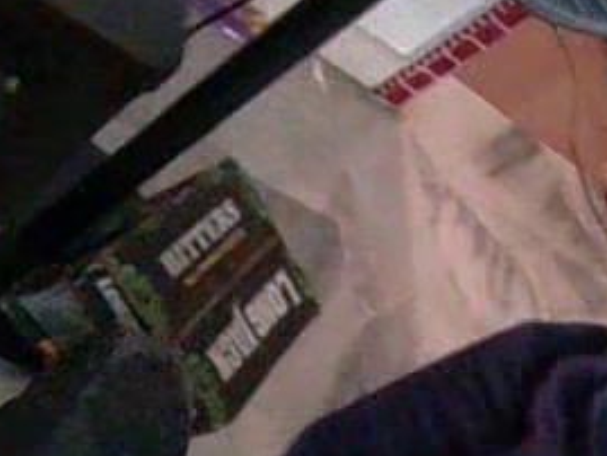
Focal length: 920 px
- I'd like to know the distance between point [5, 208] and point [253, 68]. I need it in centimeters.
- 25.4 cm
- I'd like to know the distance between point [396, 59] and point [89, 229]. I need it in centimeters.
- 79.0 cm
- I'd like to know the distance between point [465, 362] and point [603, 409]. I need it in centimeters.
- 9.1 cm
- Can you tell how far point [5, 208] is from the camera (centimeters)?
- 65.3 cm
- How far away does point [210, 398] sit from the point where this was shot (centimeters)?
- 87.7 cm
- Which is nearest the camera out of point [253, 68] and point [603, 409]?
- point [603, 409]
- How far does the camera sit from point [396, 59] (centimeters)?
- 160.8 cm
